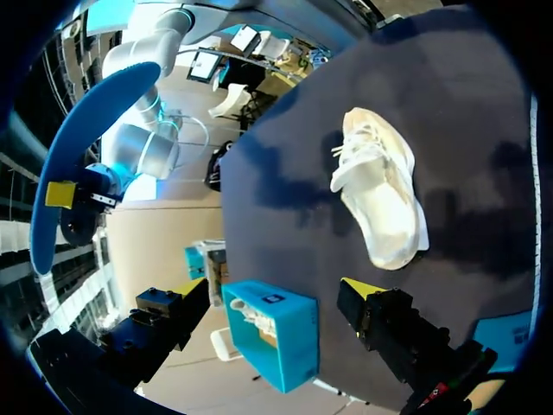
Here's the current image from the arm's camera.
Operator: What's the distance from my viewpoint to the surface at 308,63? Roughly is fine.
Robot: Depth: 137cm.
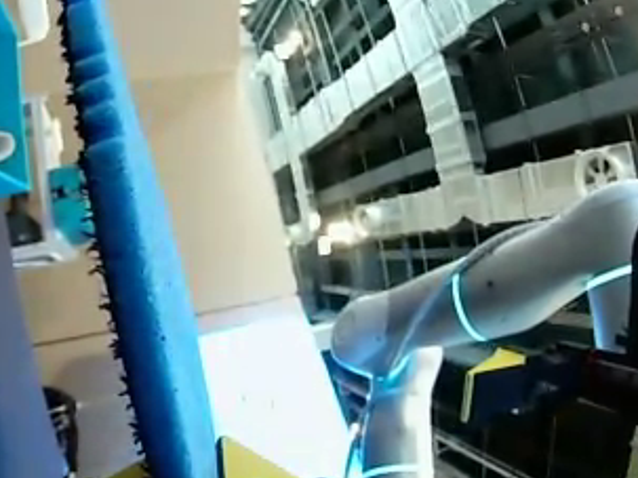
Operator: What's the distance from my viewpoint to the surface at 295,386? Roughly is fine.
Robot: Depth: 198cm.
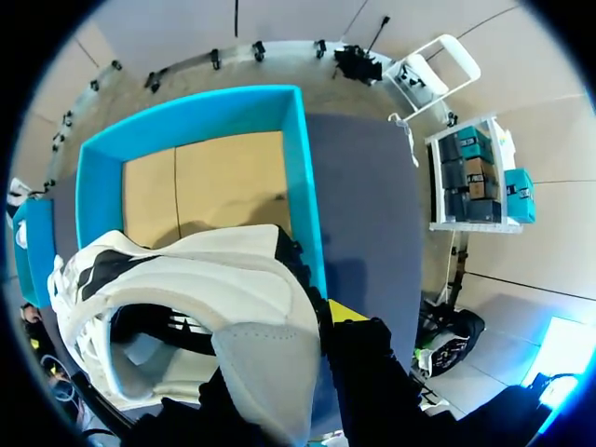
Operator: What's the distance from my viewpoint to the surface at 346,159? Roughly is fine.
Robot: Depth: 38cm.
